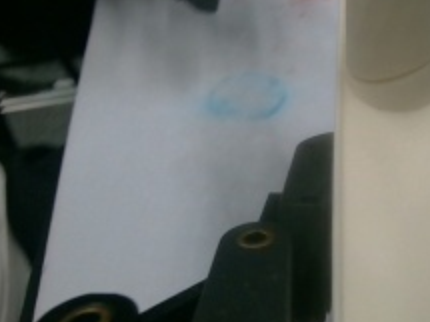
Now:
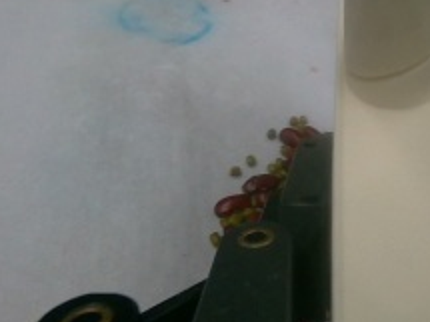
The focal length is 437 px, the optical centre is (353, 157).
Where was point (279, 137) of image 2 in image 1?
hidden
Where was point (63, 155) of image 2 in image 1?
[199, 231]
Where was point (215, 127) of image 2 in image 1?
hidden
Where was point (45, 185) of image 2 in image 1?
[193, 259]
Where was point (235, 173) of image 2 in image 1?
hidden
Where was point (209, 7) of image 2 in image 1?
[278, 79]
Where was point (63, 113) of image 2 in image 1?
[189, 196]
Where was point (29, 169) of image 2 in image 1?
[177, 248]
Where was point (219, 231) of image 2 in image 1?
hidden
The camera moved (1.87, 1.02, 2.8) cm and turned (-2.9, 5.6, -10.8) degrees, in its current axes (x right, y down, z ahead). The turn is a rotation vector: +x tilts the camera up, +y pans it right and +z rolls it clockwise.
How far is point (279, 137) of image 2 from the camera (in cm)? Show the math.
Same point in image 1: hidden, so can't triangulate
Estimated depth ≈ 20.3 cm
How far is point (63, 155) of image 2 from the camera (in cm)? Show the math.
Same point in image 1: (199, 231)
Lens distortion: small
With the camera's turn undone = (199, 231) rotated by (2.9, -5.6, 10.8) degrees = (141, 176)
Parallax in x = 141 - 63 = 78 px
Pixels from centre = 141 - 353 = -212 px
Depth = (focal length × move right - pixels from centre × move ahead) / parallax = (437 × 1.87 - (-212) × 2.8) / 78 = (817.19 - (-593.6)) / 78 = 1410.79 / 78 = 18.1 cm
